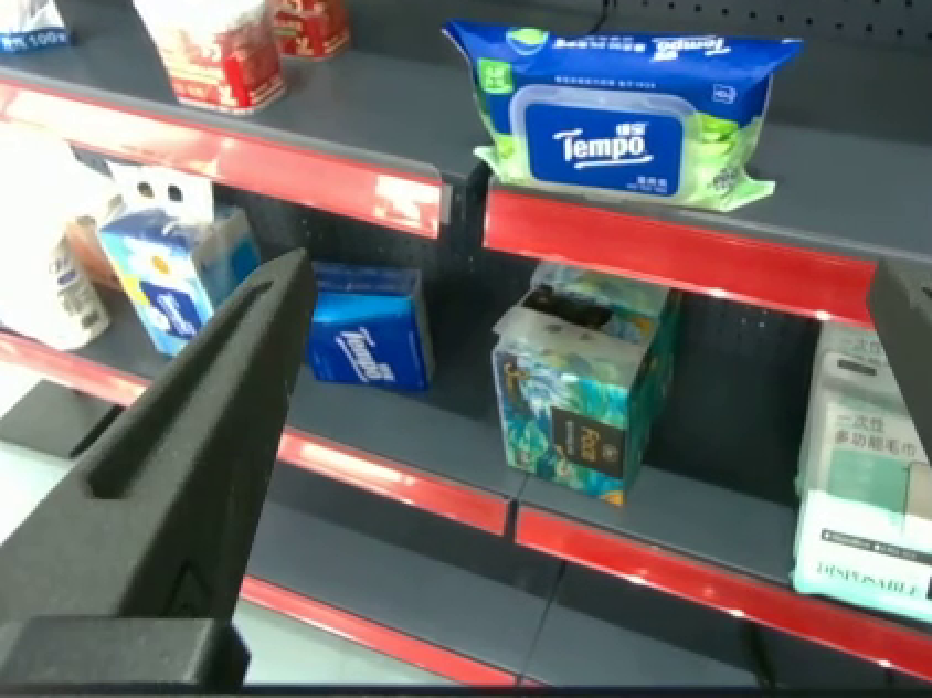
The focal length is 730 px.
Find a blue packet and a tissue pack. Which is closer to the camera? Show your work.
Blue packet: pixel (619, 111), depth ≈ 41.7 cm
Tissue pack: pixel (369, 336), depth ≈ 77.9 cm
Comparison: 41.7 < 77.9
Closer to the camera: blue packet
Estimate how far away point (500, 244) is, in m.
0.488
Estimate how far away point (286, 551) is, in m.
1.040
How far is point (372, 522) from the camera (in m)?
1.075
